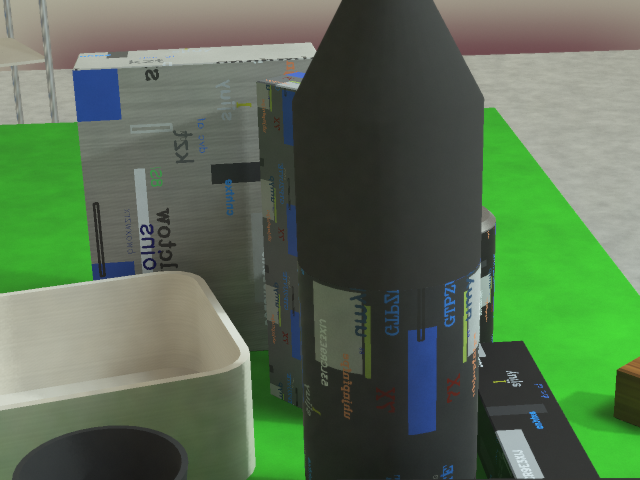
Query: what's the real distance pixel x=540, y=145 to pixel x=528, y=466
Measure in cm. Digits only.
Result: 310.4
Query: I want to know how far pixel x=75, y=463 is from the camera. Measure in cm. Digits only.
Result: 55.9
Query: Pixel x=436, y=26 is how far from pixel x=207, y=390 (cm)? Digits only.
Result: 24.2
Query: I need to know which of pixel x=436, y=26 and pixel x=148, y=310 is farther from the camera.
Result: pixel x=148, y=310
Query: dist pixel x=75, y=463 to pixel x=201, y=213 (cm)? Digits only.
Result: 26.3
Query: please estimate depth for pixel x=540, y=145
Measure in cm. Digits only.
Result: 361.8
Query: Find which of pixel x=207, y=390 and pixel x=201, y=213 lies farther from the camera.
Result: pixel x=201, y=213
